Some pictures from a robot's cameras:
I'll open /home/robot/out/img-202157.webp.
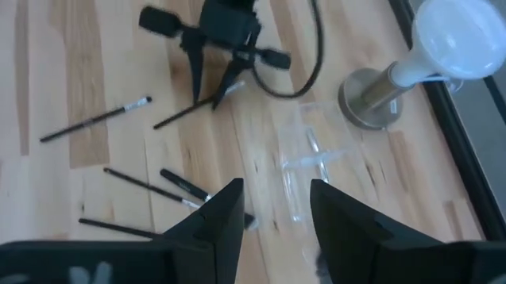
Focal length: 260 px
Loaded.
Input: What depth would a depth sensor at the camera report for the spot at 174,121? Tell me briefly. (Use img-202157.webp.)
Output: About 34.7 centimetres.
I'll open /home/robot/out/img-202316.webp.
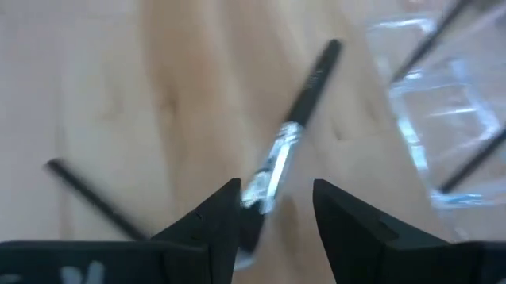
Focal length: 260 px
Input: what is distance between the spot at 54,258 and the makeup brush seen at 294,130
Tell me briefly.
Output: 11.6 centimetres
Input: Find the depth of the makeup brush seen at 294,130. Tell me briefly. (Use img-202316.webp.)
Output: Around 13.8 centimetres.
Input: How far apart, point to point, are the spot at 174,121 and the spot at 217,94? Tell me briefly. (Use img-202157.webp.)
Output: About 6.8 centimetres.
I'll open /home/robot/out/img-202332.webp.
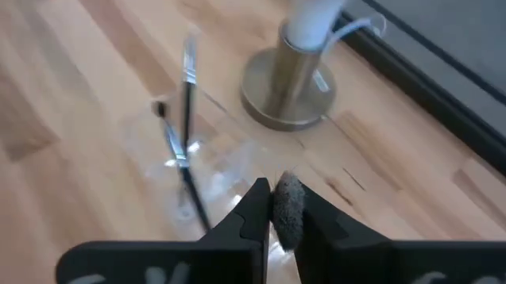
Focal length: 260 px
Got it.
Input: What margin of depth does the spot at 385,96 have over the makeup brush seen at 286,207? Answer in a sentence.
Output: The spot at 385,96 sits 20.0 centimetres further back.
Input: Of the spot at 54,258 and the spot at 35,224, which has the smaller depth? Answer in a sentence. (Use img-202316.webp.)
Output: The spot at 54,258 is the nearer one.
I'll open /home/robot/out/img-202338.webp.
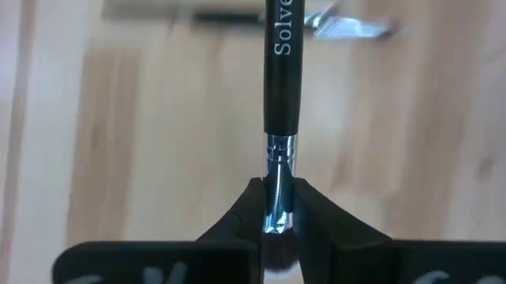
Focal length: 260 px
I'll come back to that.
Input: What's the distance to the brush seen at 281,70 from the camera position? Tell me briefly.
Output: About 8.8 centimetres.
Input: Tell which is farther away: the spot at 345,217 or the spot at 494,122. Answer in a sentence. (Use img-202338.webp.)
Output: The spot at 494,122 is further.
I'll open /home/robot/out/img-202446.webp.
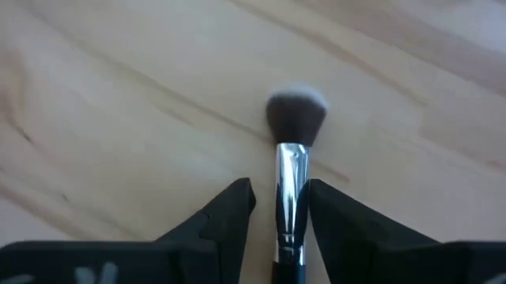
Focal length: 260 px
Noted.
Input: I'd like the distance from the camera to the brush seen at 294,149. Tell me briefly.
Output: Approximately 9.9 centimetres.
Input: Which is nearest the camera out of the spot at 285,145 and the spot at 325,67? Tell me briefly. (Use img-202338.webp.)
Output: Closer: the spot at 285,145
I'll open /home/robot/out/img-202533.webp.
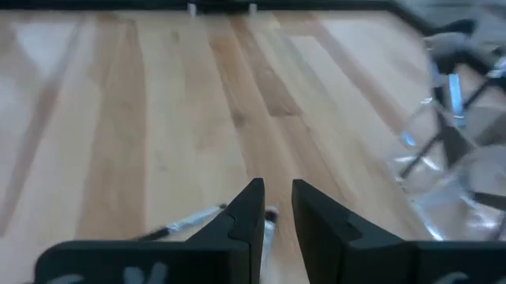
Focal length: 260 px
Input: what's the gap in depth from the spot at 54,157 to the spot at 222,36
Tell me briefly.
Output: 17.4 centimetres farther.
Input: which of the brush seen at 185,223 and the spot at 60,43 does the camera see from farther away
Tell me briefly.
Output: Farther: the spot at 60,43
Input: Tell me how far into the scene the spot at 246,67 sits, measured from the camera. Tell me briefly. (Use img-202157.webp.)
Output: Roughly 32.6 centimetres.
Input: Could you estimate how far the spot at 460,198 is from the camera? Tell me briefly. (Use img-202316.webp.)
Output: About 14.3 centimetres from the camera.
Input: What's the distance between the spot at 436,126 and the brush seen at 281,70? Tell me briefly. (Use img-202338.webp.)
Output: 14.3 centimetres or so.
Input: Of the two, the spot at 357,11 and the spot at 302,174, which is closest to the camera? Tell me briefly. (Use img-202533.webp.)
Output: The spot at 302,174, by the look of it.
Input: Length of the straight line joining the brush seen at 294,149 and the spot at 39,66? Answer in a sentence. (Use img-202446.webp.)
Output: I get 10.9 centimetres.
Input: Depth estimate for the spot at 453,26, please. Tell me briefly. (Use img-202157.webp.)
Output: Depth: 23.6 centimetres.
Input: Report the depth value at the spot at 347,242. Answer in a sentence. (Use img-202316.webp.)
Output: Its depth is about 7.5 centimetres.
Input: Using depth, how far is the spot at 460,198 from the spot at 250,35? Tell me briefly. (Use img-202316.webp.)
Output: Roughly 15.3 centimetres.
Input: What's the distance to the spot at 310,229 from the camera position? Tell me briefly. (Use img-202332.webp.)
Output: Roughly 7.2 centimetres.
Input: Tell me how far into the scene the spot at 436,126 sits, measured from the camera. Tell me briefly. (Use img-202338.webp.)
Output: 17.3 centimetres.
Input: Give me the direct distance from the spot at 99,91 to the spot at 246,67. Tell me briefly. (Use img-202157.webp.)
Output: Somewhere around 19.9 centimetres.
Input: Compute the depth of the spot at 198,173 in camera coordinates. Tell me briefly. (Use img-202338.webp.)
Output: Around 17.5 centimetres.
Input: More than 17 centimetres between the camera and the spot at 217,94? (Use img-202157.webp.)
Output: yes
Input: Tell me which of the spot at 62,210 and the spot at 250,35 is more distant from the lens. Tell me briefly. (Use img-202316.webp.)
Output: The spot at 250,35.
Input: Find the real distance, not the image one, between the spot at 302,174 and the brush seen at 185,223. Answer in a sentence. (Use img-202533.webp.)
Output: It's about 10.9 centimetres.
